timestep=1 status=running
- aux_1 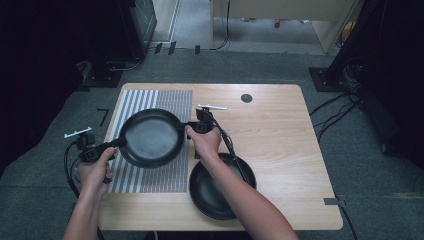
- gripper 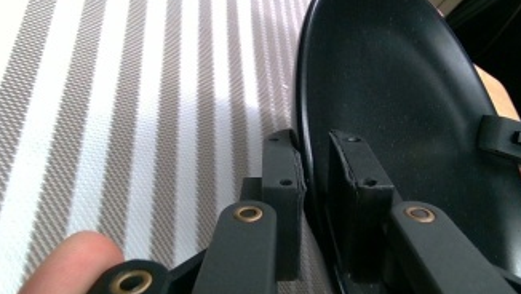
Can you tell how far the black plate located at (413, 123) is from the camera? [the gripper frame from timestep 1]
~19.8 centimeters

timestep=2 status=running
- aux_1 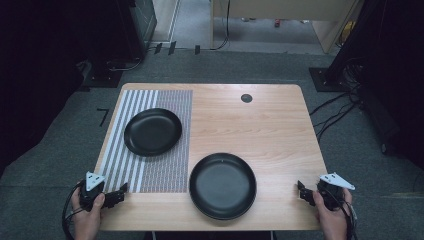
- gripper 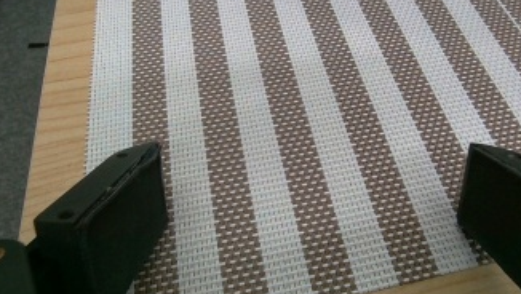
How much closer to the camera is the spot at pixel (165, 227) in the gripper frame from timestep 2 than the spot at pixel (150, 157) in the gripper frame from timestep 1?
7.8 centimeters

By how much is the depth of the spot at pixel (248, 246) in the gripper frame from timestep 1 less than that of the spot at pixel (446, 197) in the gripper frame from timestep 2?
3.6 centimeters

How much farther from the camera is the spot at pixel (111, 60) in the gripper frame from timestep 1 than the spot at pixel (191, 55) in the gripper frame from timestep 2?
5.8 centimeters

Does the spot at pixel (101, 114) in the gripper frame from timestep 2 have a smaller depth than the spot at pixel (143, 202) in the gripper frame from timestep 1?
yes

